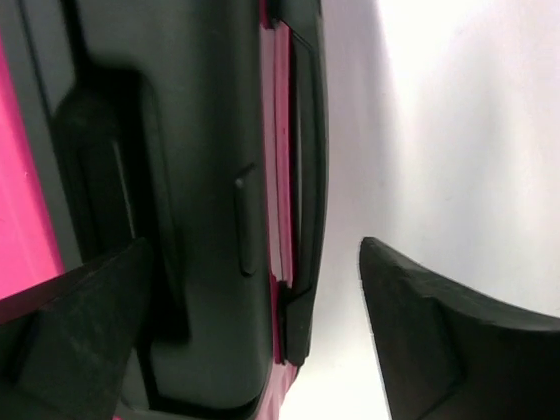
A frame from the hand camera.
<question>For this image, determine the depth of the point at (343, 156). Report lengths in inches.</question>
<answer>13.8</answer>
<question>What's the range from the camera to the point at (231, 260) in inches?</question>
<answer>5.4</answer>
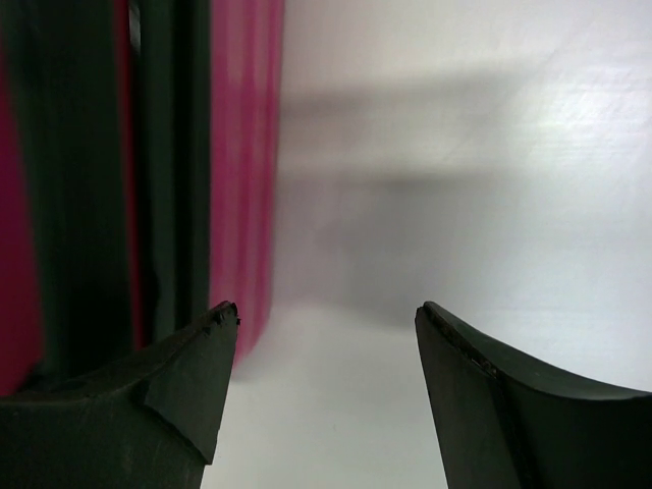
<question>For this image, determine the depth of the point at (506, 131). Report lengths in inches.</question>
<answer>8.4</answer>
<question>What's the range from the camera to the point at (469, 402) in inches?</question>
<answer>3.7</answer>
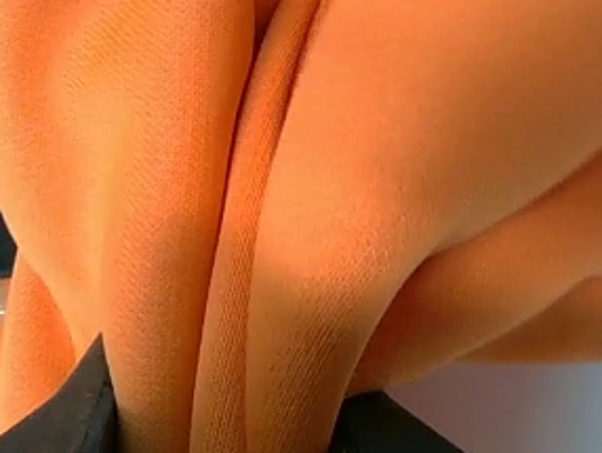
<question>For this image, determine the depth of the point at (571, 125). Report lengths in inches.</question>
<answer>4.6</answer>
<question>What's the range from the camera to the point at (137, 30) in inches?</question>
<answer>4.5</answer>
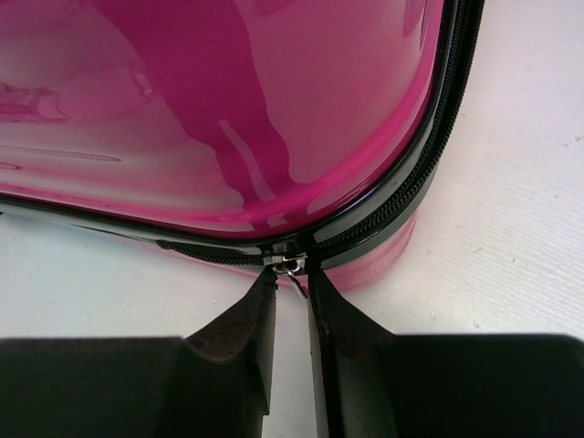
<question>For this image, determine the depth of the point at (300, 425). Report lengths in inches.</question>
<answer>8.6</answer>
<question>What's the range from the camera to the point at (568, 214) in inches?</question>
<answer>8.5</answer>
